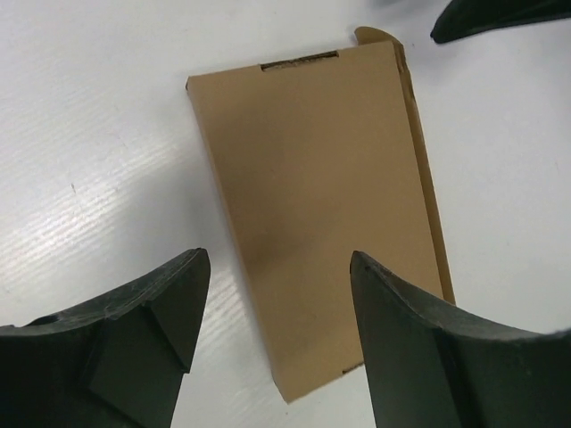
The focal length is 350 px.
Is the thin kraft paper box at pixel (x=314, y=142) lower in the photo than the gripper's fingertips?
no

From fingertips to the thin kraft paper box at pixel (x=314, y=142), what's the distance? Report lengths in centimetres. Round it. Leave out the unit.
9

